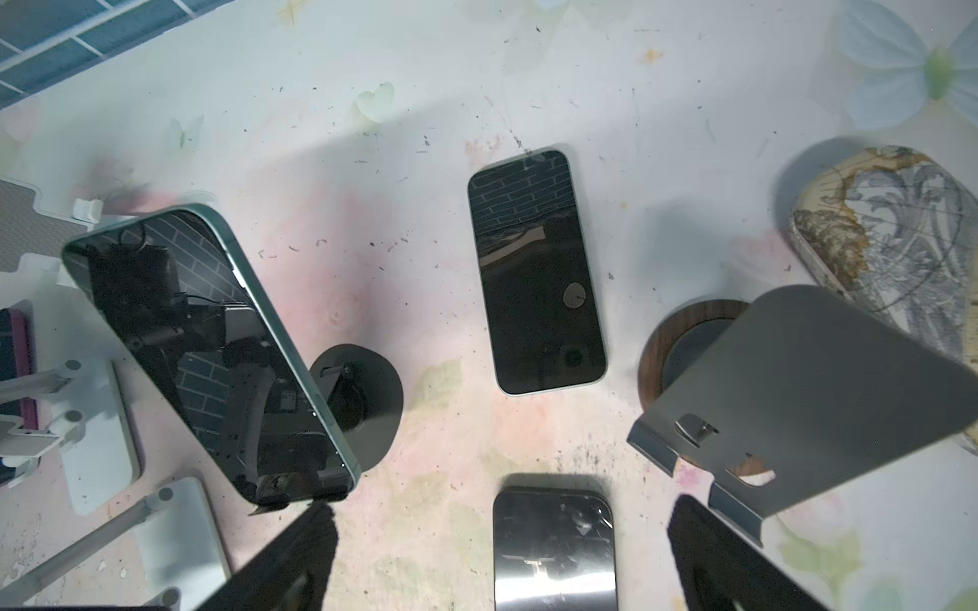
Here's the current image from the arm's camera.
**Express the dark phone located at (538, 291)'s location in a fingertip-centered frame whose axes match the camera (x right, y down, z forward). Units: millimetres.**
(28, -68, 134)

